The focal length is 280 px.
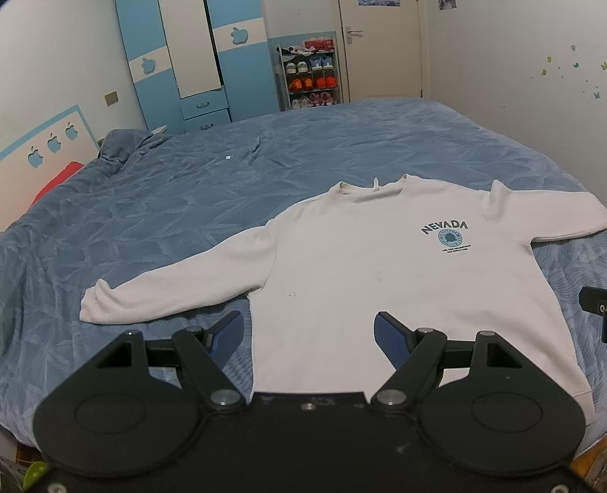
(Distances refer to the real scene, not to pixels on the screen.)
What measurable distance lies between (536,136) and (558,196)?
125.5cm

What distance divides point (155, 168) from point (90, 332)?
2.681 ft

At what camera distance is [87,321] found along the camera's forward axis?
0.448m

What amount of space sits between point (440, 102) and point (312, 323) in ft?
9.120

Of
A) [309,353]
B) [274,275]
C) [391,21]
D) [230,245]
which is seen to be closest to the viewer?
[309,353]

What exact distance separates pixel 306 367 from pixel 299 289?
0.470 ft

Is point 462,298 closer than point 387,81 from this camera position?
Yes

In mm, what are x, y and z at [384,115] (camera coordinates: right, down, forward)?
(293, -569, 1119)

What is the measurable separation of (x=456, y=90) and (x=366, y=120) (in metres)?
1.686

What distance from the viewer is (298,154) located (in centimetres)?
91.5

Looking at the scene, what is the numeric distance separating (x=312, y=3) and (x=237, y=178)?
2.388 metres

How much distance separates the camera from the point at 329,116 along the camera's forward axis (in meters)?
1.206

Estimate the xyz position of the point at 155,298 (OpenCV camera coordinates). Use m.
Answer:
(-0.312, 0.099, 0.482)

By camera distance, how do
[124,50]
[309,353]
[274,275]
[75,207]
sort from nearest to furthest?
[309,353] → [274,275] → [75,207] → [124,50]

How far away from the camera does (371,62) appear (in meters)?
2.400

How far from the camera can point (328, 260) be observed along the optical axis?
514 mm

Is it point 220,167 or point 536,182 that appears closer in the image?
point 536,182

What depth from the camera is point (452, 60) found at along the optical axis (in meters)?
1.946

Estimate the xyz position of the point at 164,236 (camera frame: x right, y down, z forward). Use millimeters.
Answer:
(-395, -29, 665)

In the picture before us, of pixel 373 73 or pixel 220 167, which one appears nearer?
pixel 220 167

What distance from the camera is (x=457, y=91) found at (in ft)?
6.768

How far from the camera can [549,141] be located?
121.2 cm

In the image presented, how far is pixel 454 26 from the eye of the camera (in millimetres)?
1699
